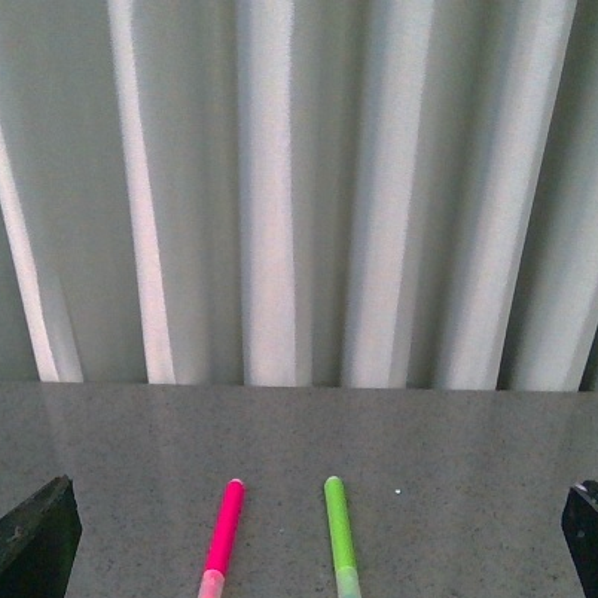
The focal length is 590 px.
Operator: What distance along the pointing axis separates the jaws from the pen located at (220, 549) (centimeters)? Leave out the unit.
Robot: 23.0
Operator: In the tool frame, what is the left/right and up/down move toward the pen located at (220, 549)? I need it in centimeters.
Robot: left 3.9, then down 26.3
